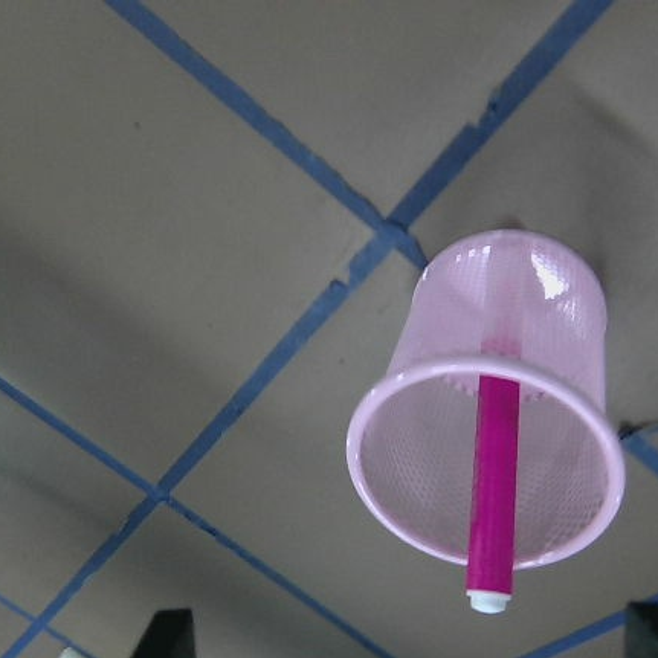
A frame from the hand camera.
Q: Does the direction the gripper faces take it within 50 millimetres of the cup @ (535,296)? (Y/N)
A: N.
Q: How much more forward travel do the fingers need to be level with the cup @ (535,296), in mm? No need to be exact. Write numbers in words.
A: Ninety-three millimetres.
